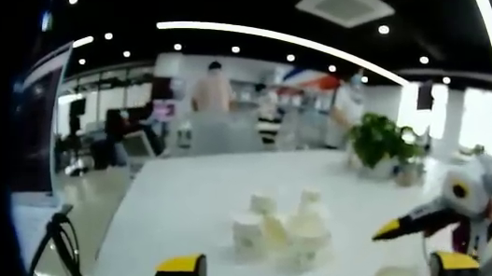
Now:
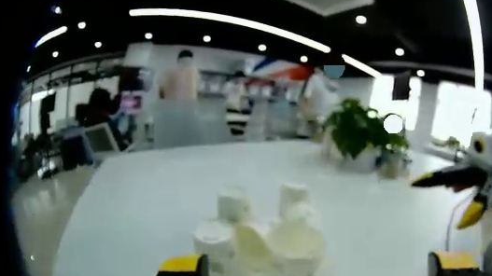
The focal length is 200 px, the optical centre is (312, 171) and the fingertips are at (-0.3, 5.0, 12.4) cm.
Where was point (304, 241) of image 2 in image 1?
[314, 229]
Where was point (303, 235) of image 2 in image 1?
[314, 225]
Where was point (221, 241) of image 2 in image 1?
[253, 224]
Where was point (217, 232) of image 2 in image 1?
[249, 219]
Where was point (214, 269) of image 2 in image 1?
[245, 243]
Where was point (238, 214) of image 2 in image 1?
[267, 208]
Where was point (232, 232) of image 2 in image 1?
[261, 220]
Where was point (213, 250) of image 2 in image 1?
[245, 230]
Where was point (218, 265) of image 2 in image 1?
[249, 241]
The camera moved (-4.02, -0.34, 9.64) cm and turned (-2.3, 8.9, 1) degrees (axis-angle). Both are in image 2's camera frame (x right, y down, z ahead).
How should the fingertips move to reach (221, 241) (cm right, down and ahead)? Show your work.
In image 1: (253, 224)
Lens distortion: too large to triangulate
Depth ≈ 19.6 cm
Right of the camera ≈ -10.2 cm
Down from the camera ≈ 7.8 cm
From the fingertips = (right, down, depth) − fingertips = (-10.2, 7.8, 19.6) − (-0.3, 5.0, 12.4) = (-9.9, 2.8, 7.2) cm
Between the fingers? no
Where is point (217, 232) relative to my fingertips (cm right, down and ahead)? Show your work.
In image 1: (249, 219)
Lens distortion: too large to triangulate
Depth ≈ 20.8 cm
Right of the camera ≈ -11.3 cm
Down from the camera ≈ 7.2 cm
From the fingertips = (right, down, depth) − fingertips = (-11.3, 7.2, 20.8) − (-0.3, 5.0, 12.4) = (-11.0, 2.2, 8.4) cm
Between the fingers? no
